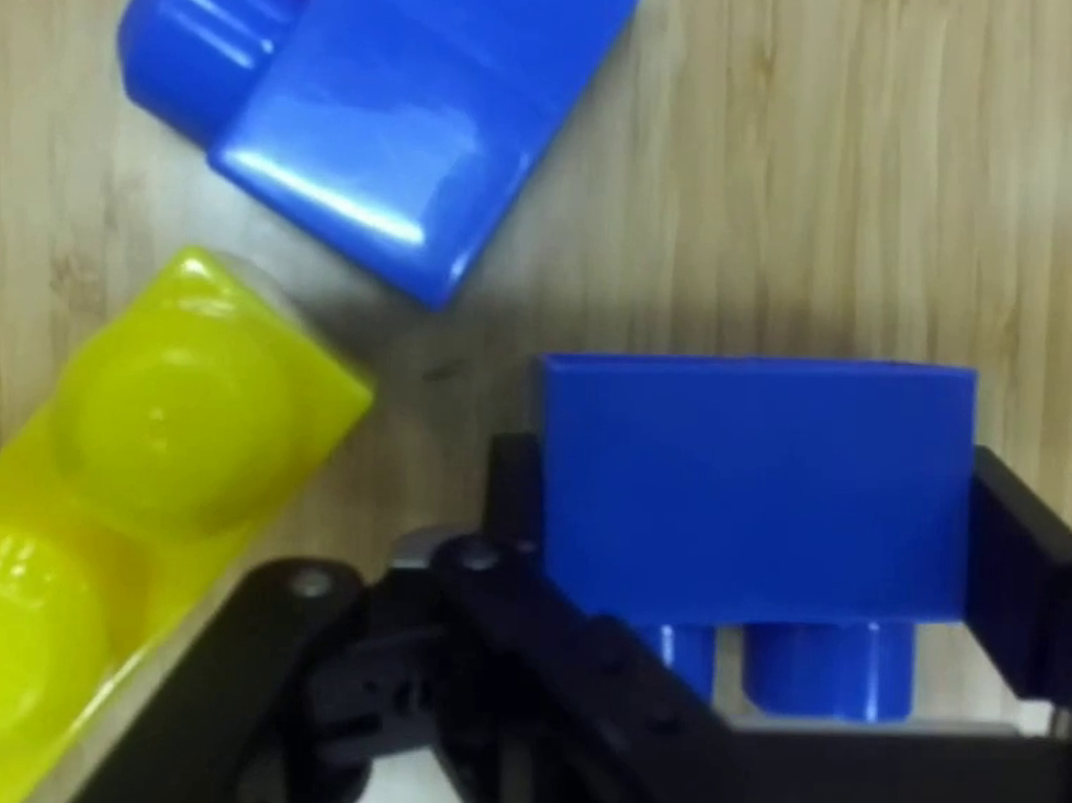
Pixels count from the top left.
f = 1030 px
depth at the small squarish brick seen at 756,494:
13.9 cm
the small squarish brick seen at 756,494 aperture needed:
6.0 cm
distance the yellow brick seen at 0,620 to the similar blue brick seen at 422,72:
8.3 cm
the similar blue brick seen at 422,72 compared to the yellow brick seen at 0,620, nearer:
the yellow brick
